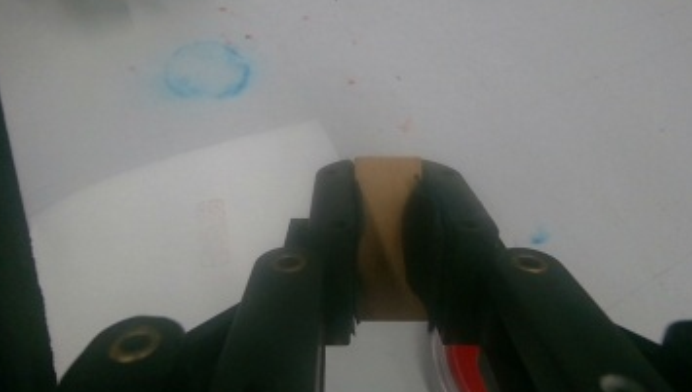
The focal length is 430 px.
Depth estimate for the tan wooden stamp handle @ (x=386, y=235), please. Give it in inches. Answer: I'd estimate 3.9 inches.
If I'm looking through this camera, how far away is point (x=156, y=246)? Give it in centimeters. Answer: It's 19.7 centimeters away.
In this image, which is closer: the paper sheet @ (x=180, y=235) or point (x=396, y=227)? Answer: Point (x=396, y=227) is closer to the camera.
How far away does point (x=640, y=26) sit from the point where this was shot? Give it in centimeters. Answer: Estimated at 31.6 centimeters.
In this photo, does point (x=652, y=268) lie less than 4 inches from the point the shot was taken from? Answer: No
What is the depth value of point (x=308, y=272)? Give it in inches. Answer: About 2.8 inches from the camera.
